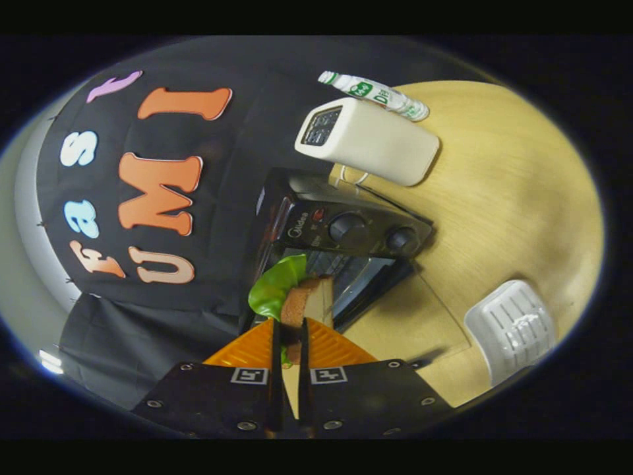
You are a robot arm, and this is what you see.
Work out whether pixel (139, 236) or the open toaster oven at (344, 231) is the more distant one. pixel (139, 236)
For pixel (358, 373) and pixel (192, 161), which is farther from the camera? pixel (192, 161)
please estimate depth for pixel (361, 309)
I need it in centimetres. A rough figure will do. roughly 34 centimetres
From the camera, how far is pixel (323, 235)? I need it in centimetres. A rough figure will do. roughly 21 centimetres
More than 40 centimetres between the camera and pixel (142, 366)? yep
